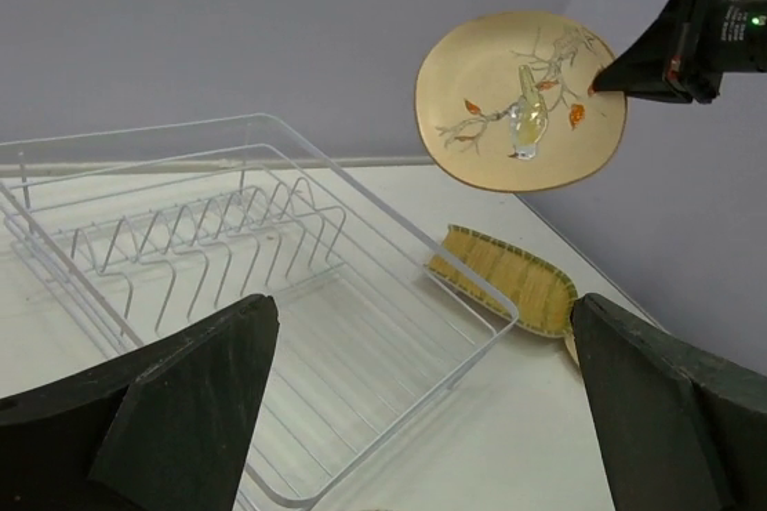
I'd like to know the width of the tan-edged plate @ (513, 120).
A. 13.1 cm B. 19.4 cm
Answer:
B
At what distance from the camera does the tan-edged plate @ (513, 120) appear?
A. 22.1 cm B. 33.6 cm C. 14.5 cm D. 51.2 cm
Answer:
D
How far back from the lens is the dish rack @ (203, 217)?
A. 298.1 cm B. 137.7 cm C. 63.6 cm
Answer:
C
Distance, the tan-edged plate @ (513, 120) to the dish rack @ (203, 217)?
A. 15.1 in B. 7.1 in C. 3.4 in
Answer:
A
